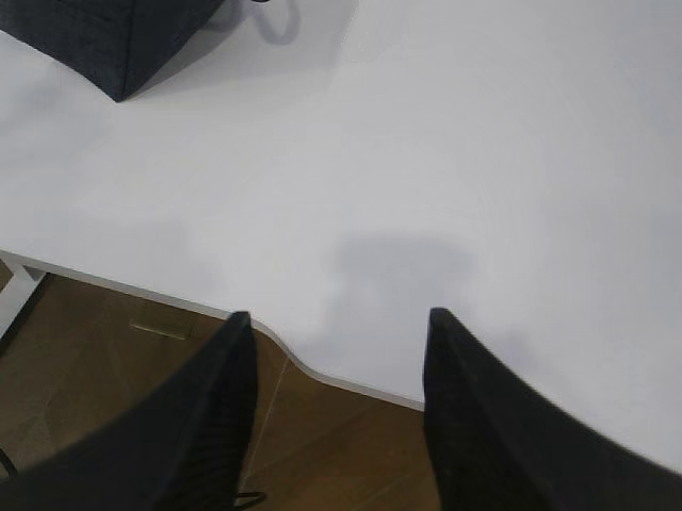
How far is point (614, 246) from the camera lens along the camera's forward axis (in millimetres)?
421

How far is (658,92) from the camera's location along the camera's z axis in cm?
53.1

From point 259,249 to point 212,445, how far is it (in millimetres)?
325

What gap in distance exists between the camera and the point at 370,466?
1.111m

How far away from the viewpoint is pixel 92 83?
496mm

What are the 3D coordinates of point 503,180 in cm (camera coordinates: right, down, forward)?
(13.9, -4.9, 45.6)

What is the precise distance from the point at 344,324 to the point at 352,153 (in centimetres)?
16.5

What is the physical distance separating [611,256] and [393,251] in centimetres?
17.2

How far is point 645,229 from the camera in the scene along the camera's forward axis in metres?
0.432

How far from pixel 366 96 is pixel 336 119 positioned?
0.145 ft

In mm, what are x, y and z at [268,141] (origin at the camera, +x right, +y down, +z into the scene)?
(-67, -85, 468)

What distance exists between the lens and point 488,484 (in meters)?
0.076

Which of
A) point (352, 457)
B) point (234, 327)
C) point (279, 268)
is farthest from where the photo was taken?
point (352, 457)

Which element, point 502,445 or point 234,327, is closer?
point 502,445

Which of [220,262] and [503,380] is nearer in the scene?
[503,380]

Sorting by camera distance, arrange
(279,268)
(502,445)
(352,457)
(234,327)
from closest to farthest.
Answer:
(502,445) → (234,327) → (279,268) → (352,457)

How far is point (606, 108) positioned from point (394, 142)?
0.217 meters

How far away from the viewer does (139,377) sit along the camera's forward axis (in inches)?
44.92

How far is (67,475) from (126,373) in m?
1.199

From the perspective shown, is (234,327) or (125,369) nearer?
(234,327)

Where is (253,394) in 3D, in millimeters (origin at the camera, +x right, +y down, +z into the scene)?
(-19, 34, 111)

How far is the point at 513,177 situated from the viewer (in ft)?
1.504

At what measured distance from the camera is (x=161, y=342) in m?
1.185
